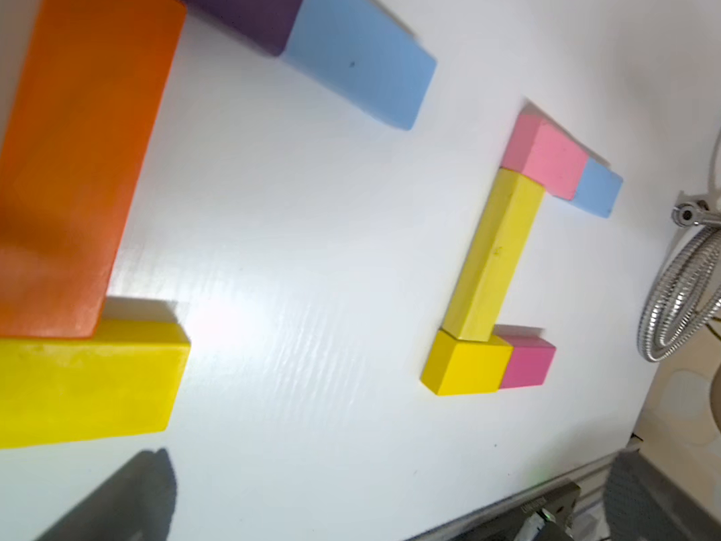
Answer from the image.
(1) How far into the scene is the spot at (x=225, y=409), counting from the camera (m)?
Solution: Roughly 0.185 m from the viewpoint.
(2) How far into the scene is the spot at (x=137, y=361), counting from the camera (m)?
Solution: Roughly 0.140 m from the viewpoint.
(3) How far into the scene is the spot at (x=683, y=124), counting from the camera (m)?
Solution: Roughly 0.355 m from the viewpoint.
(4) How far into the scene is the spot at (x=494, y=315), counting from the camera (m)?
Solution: Roughly 0.251 m from the viewpoint.
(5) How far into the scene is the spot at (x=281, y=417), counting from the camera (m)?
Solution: Roughly 0.204 m from the viewpoint.
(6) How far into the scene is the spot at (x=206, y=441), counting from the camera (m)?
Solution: Roughly 0.185 m from the viewpoint.
